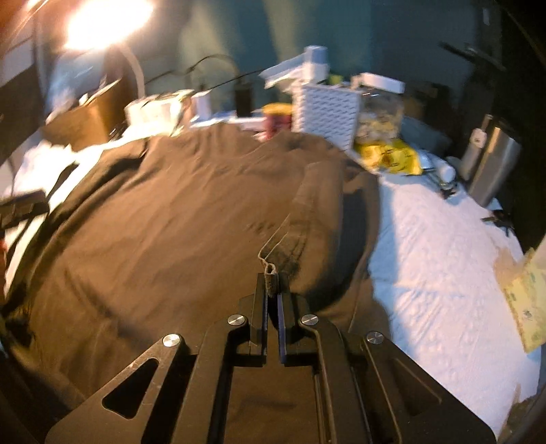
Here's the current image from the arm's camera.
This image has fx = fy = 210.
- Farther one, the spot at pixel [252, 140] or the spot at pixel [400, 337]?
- the spot at pixel [252, 140]
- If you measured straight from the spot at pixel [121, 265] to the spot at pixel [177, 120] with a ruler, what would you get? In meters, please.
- 0.292 m
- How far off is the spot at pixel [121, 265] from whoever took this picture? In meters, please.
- 0.177 m
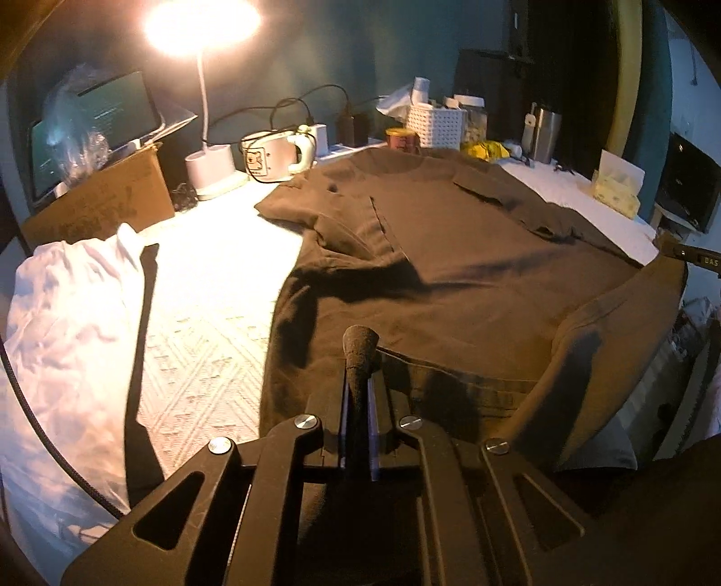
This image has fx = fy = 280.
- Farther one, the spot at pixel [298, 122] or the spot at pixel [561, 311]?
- the spot at pixel [298, 122]
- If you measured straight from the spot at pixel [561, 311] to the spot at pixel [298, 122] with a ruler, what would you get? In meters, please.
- 0.512 m
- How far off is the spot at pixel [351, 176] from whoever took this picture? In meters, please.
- 0.405 m
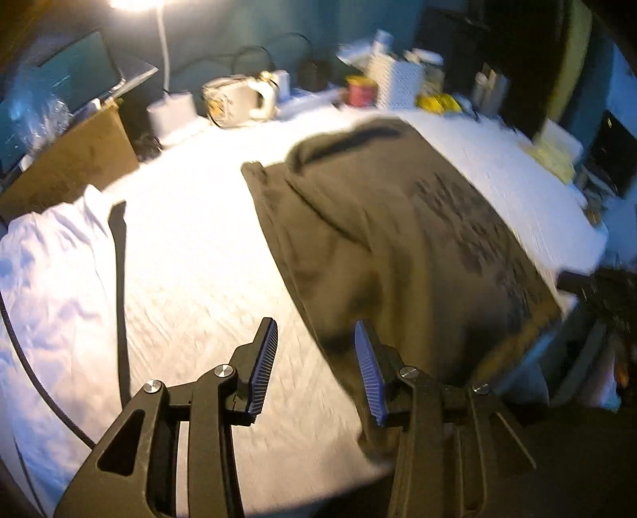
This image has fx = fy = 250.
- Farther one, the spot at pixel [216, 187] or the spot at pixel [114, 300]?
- the spot at pixel [216, 187]
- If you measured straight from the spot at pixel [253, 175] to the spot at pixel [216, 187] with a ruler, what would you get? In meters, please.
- 0.049 m
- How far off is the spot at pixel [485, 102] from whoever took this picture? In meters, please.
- 0.435 m
